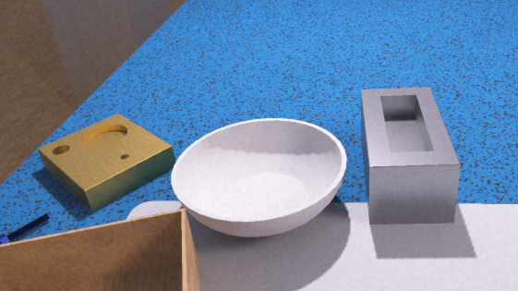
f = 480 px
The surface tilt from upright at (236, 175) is 59°.
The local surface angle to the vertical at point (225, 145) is 26°.
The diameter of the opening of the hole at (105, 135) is 3.6 centimetres.
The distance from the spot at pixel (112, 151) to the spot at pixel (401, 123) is 22.7 centimetres.
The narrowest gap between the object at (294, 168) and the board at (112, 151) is 4.1 centimetres.
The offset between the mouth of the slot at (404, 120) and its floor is 1.7 centimetres.
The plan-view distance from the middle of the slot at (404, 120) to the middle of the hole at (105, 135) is 24.4 centimetres.
